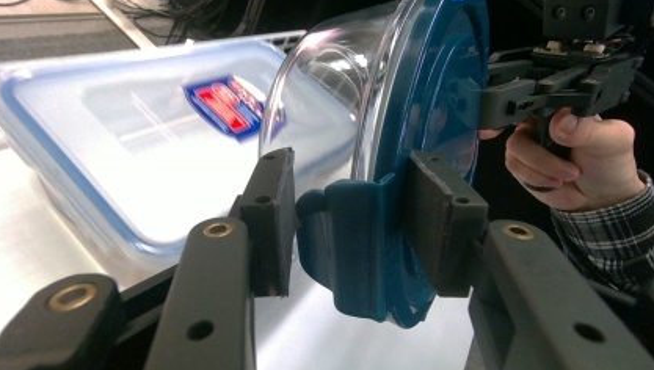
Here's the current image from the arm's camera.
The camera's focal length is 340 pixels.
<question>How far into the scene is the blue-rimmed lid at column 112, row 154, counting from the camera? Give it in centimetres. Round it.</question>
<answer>Roughly 16 cm from the viewpoint.</answer>
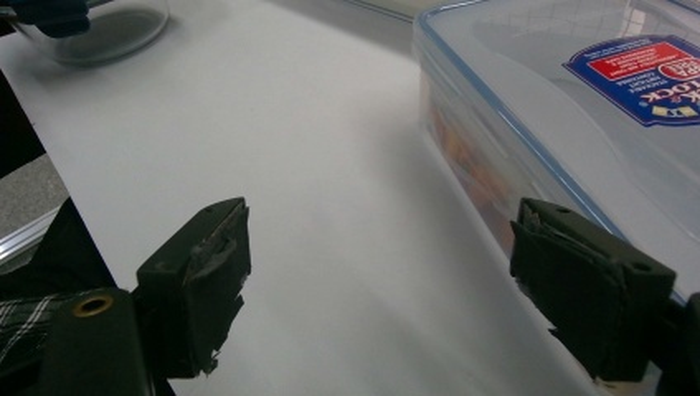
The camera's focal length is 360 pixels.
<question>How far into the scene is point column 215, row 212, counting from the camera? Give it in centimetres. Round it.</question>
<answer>Roughly 9 cm from the viewpoint.</answer>
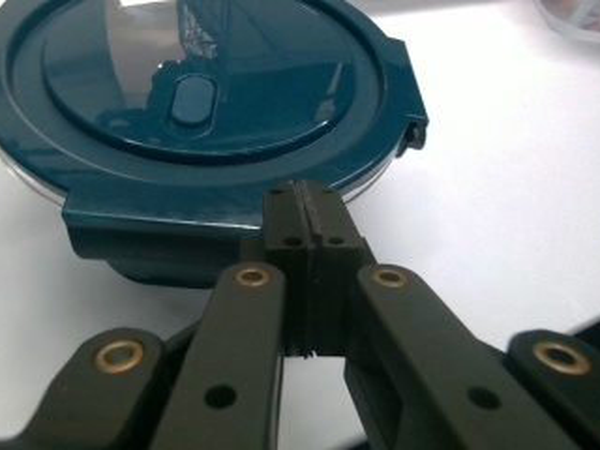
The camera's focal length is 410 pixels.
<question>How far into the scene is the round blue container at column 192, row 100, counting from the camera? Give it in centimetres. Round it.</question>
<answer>Roughly 14 cm from the viewpoint.</answer>
